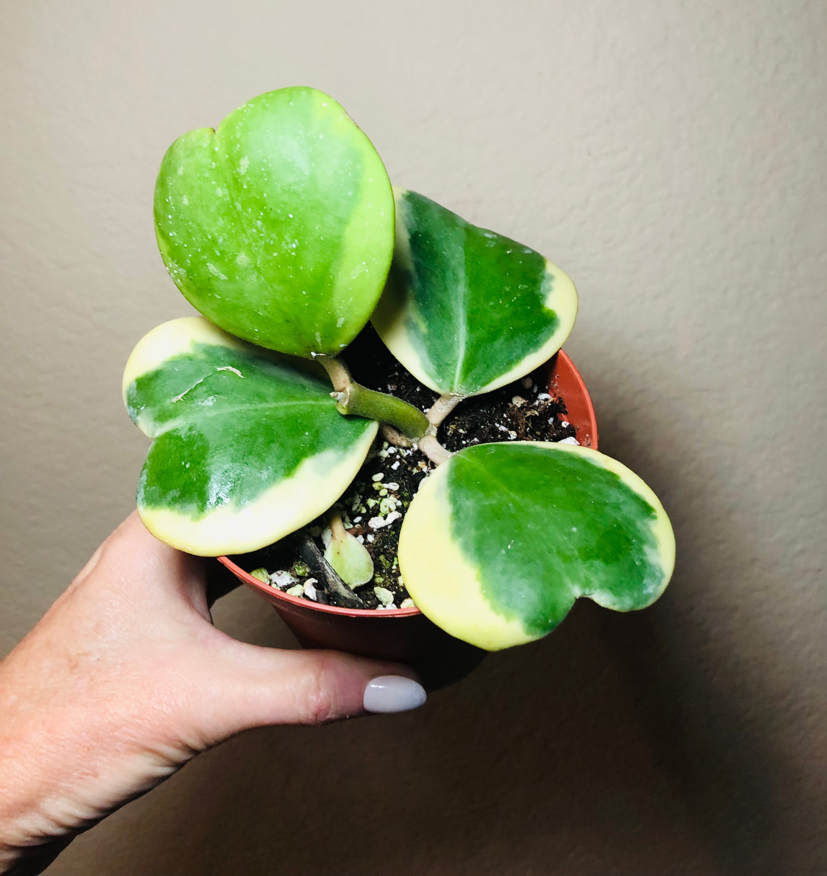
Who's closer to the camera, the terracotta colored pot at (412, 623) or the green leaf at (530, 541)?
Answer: I'd say the green leaf.
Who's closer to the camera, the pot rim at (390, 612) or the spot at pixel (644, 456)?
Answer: I'd say the pot rim at (390, 612).
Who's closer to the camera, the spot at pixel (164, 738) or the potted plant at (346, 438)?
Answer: I'd say the potted plant at (346, 438).
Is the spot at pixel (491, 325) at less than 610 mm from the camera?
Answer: yes
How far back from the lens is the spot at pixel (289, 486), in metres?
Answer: That's 0.271 m.
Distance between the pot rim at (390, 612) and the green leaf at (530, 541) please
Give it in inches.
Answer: That's roughly 1.8 in.
